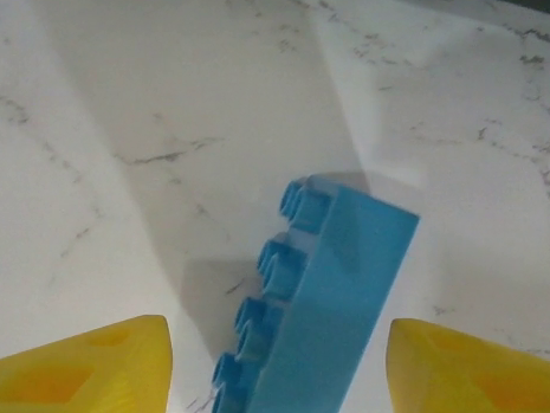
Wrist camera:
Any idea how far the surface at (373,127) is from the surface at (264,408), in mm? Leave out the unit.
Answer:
75
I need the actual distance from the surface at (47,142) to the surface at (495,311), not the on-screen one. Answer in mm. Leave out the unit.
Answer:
132
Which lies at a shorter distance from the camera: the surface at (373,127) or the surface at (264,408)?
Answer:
surface at (264,408)
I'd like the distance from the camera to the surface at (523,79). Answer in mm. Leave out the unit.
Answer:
127
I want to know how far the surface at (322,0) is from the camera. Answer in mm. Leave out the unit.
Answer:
118
